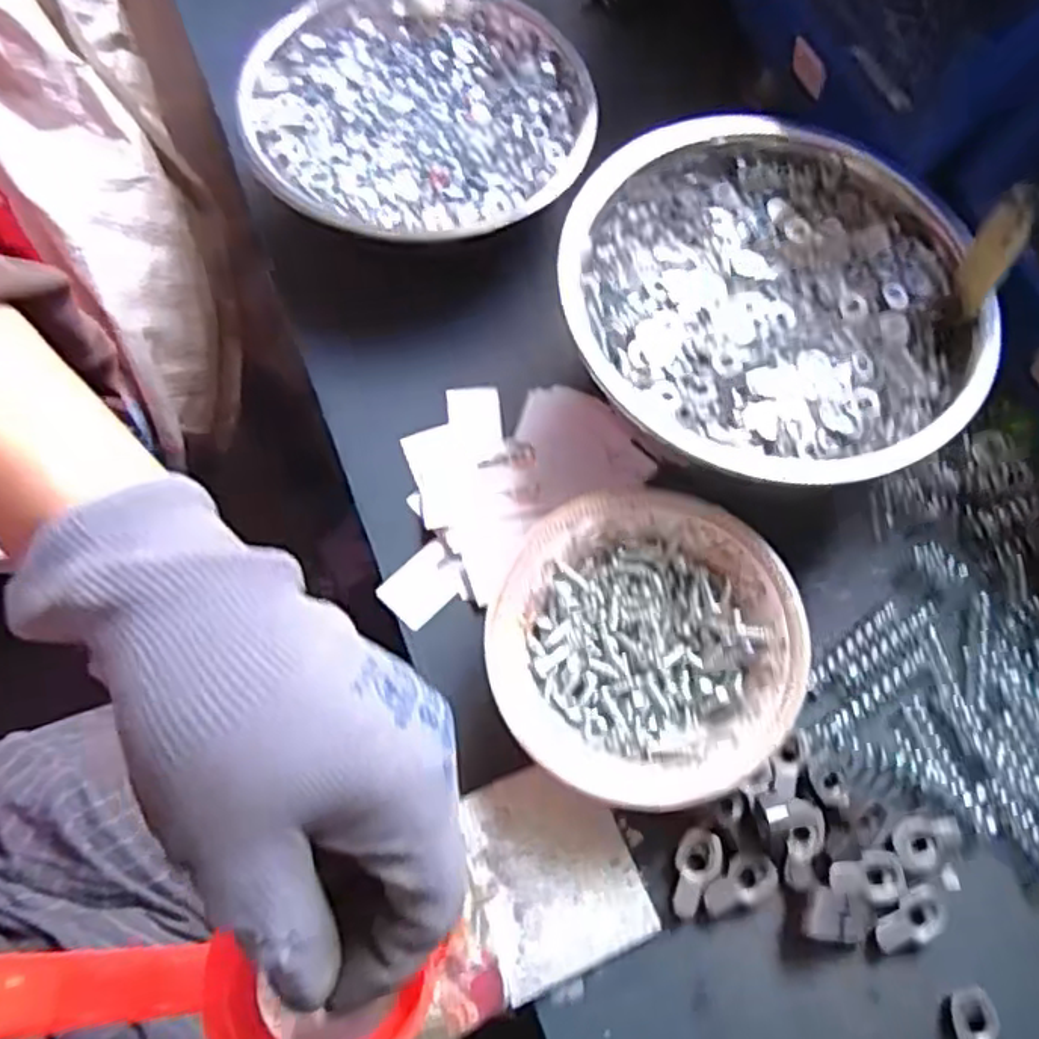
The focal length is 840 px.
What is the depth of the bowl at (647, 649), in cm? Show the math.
Edge pixels: (483, 649), (813, 649)
Actual size ≈ 13.4 cm
Size in pixels = 813 - 483 = 330 px
Depth = focal length * actual size / size in pixels = 840 * 13.4 / 330 = 34.1 cm
